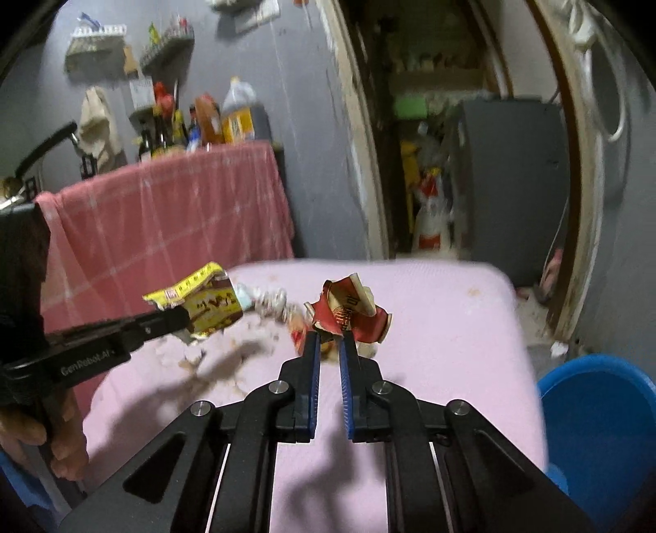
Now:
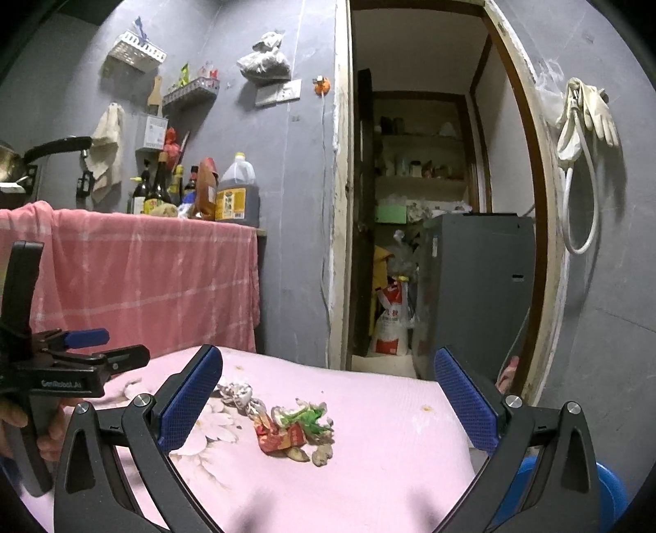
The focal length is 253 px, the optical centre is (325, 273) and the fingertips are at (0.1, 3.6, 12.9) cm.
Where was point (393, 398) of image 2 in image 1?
[436, 282]
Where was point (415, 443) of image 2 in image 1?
[466, 327]
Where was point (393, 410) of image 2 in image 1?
[438, 293]
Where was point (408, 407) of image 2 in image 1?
[453, 290]
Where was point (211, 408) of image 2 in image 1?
[247, 324]
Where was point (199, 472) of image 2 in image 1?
[234, 394]
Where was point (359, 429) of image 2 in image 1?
[407, 317]
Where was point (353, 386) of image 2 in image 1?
[394, 274]
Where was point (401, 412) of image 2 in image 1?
[447, 296]
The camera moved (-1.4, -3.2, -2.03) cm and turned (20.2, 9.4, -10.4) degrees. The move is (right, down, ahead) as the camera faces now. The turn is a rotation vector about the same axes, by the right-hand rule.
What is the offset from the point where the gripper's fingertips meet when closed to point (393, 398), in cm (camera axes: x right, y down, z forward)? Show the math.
Same point in image 1: (436, 282)
Lens distortion: too large to triangulate
Depth by eye ≈ 28.6 cm
Right of the camera ≈ 8.7 cm
Down from the camera ≈ 16.0 cm
Offset = (right, down, depth) - fingertips = (8.7, 16.0, 28.6) - (0.1, 3.6, 12.9) = (8.6, 12.4, 15.7) cm
Between the fingers? no
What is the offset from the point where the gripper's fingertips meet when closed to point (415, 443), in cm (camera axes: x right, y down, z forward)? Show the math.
Same point in image 1: (466, 327)
Lens distortion: too large to triangulate
Depth by eye ≈ 19.6 cm
Right of the camera ≈ 8.9 cm
Down from the camera ≈ 16.8 cm
Offset = (right, down, depth) - fingertips = (8.9, 16.8, 19.6) - (0.1, 3.6, 12.9) = (8.8, 13.2, 6.7) cm
Between the fingers? no
